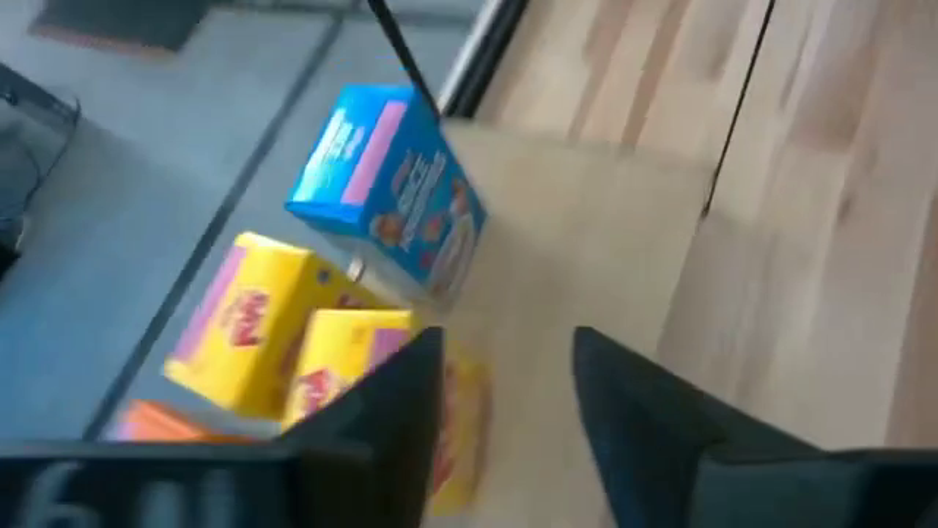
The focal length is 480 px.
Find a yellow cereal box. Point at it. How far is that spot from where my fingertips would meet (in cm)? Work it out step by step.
Where the fingertips would meet: pixel (516, 351), depth ≈ 11.0 cm
Yellow cereal box: pixel (232, 360), depth ≈ 18.8 cm
Forward = object depth - fingertip depth = 18.8 - 11.0 = 7.8 cm
Right of the fingertips ≈ -10.5 cm
Down from the fingertips ≈ 1.7 cm
Straight-line distance = √(forward² + right² + down²) = √(7.8² + (-10.5)² + 1.7²) = 13.2 cm
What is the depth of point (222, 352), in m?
0.190
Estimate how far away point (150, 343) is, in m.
1.569
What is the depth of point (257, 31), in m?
2.085
